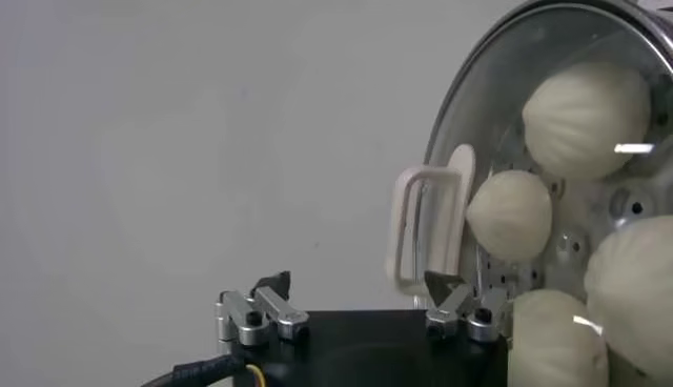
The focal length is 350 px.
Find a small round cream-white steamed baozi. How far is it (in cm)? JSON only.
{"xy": [585, 115], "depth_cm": 20.3}
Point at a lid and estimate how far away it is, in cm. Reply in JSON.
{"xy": [557, 106], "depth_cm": 21.4}
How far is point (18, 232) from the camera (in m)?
0.517
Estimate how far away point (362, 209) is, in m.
0.556
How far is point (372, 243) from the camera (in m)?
0.564
